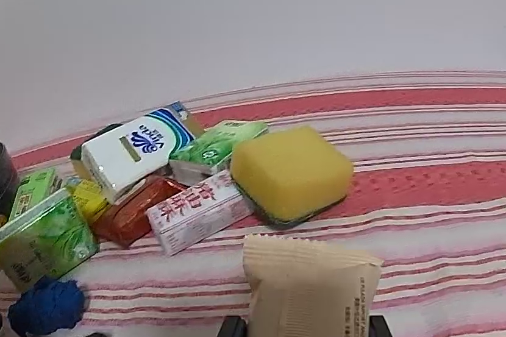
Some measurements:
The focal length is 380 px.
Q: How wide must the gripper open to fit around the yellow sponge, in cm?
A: 7.0
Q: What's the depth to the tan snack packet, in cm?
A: 10.5
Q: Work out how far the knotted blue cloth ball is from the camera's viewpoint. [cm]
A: 19.1
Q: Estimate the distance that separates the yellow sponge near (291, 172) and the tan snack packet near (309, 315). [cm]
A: 13.9
